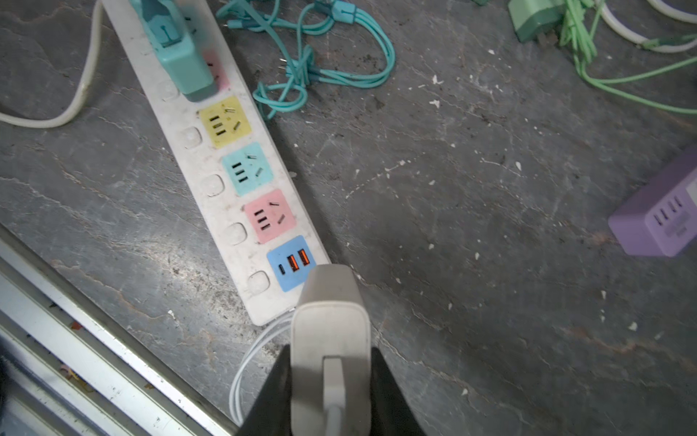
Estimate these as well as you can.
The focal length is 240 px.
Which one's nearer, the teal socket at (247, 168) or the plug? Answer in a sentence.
Measured from the camera, the closer of the teal socket at (247, 168) and the plug is the plug.
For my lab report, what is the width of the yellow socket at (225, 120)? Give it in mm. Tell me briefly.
The breadth of the yellow socket at (225, 120) is about 34mm.
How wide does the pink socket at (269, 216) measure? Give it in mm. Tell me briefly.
The breadth of the pink socket at (269, 216) is about 33mm.
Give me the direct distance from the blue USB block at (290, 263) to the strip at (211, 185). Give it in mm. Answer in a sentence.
The straight-line distance between the blue USB block and the strip is 88mm.
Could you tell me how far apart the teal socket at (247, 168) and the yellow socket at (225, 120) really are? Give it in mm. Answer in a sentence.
The estimated distance from the yellow socket at (225, 120) to the teal socket at (247, 168) is 43mm.
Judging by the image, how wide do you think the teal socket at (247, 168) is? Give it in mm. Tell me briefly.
Edge to edge, the teal socket at (247, 168) spans 34mm.
